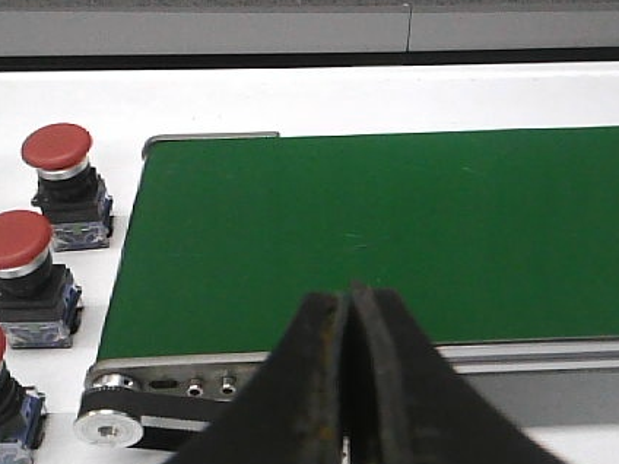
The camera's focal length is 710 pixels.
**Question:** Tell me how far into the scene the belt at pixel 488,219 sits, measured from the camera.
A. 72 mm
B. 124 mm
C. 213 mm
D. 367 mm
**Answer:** D. 367 mm

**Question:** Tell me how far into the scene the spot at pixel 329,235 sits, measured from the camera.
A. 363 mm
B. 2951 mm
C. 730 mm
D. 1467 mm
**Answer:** A. 363 mm

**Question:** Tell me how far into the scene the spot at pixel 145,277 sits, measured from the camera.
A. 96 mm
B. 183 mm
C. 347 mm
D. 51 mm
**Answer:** C. 347 mm

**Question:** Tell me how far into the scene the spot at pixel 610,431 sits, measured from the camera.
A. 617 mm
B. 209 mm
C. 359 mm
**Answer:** C. 359 mm

